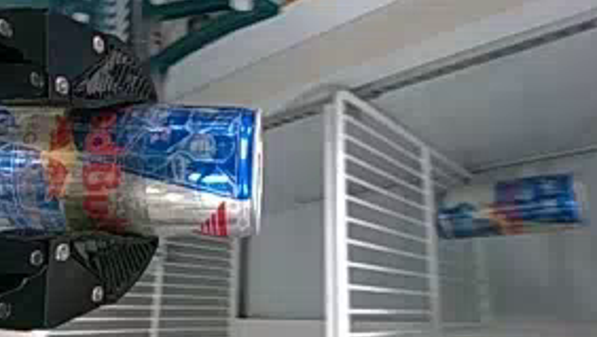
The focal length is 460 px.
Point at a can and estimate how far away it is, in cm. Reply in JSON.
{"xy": [536, 204], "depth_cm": 41.4}
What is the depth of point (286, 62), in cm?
35.1
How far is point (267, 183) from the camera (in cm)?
66.4
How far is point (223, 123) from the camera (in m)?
0.166
